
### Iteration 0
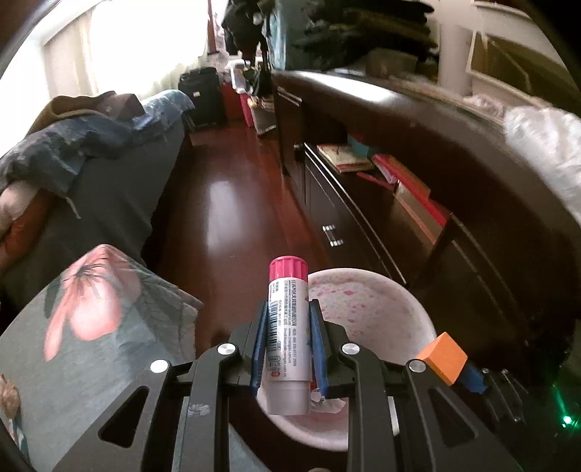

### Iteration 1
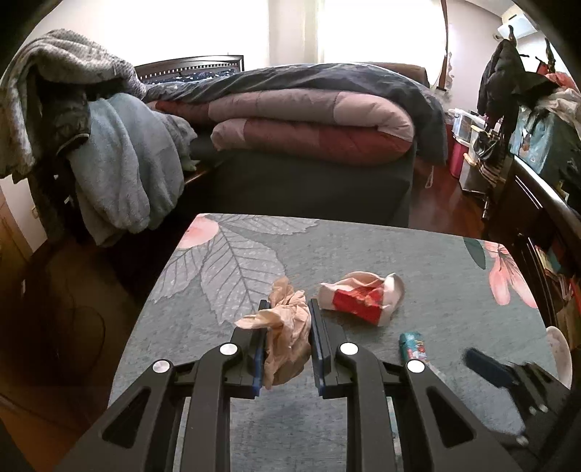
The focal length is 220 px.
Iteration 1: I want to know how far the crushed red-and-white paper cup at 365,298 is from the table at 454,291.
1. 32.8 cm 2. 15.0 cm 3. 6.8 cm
2.
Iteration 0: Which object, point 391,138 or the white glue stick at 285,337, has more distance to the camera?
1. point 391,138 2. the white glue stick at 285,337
1.
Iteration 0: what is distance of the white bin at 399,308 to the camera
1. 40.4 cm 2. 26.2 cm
2.
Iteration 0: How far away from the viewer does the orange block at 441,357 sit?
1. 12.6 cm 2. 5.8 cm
1.
